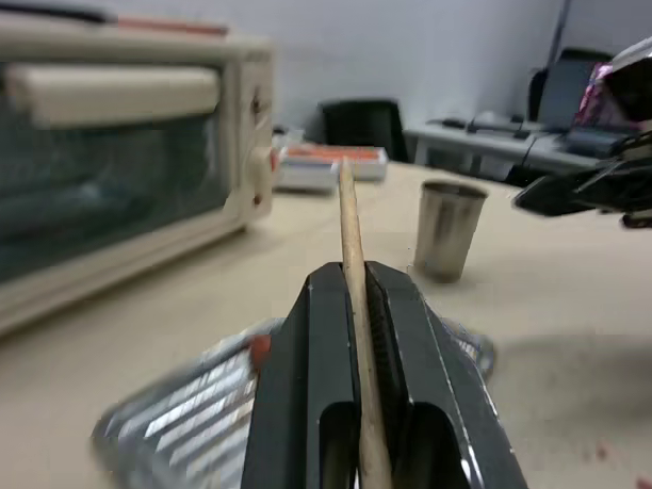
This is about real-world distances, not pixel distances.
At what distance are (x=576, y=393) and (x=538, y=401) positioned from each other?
33 millimetres

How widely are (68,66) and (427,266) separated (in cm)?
32.4

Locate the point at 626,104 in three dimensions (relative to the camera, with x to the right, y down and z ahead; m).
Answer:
(0.188, -0.087, 0.262)

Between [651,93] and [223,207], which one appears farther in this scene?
[223,207]

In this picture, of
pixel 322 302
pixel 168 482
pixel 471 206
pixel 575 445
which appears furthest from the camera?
pixel 471 206

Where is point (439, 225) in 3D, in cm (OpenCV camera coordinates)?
(10.4, -1.8, 38.9)

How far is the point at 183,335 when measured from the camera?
0.301m

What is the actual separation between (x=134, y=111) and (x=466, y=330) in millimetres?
283

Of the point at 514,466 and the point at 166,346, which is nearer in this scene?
the point at 514,466

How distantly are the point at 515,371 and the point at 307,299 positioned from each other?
27.2 centimetres

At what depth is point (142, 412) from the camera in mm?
224

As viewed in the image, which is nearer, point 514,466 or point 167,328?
point 514,466

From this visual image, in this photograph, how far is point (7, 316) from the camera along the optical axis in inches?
10.30

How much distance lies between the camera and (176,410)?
0.229 m

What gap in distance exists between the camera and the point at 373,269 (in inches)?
3.60

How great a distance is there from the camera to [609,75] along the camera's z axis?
0.258m

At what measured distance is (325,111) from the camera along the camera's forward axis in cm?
95.0

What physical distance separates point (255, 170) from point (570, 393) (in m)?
0.332

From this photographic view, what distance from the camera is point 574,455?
0.773ft

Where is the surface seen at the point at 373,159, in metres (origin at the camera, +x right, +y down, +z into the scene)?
(0.075, -0.137, 0.678)

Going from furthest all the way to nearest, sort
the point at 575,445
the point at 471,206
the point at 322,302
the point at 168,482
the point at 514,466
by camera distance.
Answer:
the point at 471,206, the point at 575,445, the point at 168,482, the point at 322,302, the point at 514,466

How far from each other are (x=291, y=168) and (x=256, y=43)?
276 millimetres

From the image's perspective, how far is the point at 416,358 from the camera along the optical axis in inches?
2.57
